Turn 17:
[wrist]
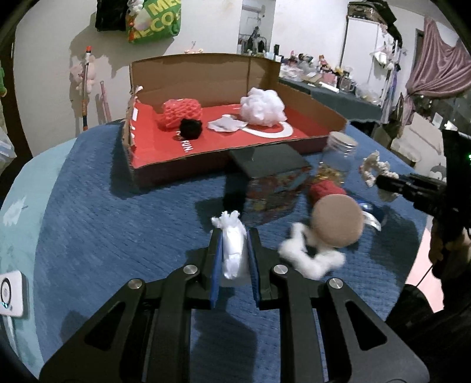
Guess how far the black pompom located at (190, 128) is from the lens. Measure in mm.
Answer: About 271 millimeters.
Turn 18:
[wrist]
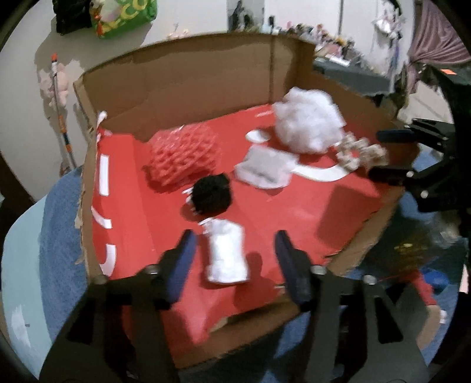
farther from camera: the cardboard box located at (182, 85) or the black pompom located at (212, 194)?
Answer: The cardboard box, it's more distant.
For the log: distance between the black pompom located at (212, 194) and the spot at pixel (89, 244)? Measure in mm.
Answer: That's roughly 101 millimeters.
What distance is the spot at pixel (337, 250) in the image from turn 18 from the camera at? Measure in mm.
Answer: It's 131 millimeters away.
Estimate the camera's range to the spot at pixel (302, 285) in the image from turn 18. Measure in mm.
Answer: 68 millimeters from the camera.
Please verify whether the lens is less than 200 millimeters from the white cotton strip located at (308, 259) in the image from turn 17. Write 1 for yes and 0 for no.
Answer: 1
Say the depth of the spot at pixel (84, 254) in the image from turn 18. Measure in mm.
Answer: 73 millimeters or so.
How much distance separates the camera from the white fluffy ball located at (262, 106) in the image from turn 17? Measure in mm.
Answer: The depth is 317 millimeters.
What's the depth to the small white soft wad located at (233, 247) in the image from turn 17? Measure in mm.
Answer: 113 millimeters, roughly.
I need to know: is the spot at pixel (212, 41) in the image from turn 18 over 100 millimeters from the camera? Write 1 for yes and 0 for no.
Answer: 1
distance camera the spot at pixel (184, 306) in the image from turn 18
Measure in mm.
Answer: It's 107 millimeters away.
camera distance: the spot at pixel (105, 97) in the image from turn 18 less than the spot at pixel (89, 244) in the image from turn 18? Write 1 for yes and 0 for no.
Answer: 0
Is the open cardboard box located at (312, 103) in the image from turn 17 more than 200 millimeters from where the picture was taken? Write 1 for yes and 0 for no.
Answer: 1
